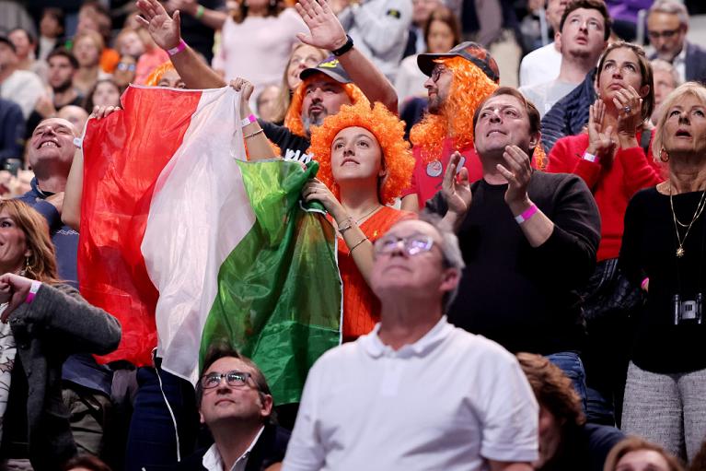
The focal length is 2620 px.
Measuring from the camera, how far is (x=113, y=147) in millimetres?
12406

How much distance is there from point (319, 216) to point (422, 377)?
3.97 m

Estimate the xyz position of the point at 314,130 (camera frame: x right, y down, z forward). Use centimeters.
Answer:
(-19, -51, 1271)

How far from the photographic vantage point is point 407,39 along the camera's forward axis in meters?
21.2

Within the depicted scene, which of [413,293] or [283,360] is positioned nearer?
[413,293]

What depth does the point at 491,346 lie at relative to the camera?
24.7 feet

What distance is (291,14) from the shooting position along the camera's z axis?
19.7m

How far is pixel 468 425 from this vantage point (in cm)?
739

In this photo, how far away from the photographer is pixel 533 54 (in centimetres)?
1702

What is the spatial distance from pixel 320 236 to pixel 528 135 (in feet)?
3.42

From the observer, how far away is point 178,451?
11.2 metres

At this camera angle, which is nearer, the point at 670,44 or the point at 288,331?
the point at 288,331

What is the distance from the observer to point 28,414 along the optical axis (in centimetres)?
1046

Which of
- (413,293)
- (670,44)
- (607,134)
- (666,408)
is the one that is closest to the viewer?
(413,293)

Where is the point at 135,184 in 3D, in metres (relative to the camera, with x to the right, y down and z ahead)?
(-1.01, -0.23, 12.16)

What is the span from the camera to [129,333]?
11.7m

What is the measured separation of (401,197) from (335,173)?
1069mm

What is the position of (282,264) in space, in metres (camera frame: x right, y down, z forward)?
(-0.31, 0.12, 11.32)

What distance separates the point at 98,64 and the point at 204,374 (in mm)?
13118

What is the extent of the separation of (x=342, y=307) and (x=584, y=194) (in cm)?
124

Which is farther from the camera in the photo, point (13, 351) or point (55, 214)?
point (55, 214)

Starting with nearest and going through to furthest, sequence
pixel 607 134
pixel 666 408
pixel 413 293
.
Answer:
pixel 413 293
pixel 666 408
pixel 607 134

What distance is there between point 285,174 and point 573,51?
422 cm
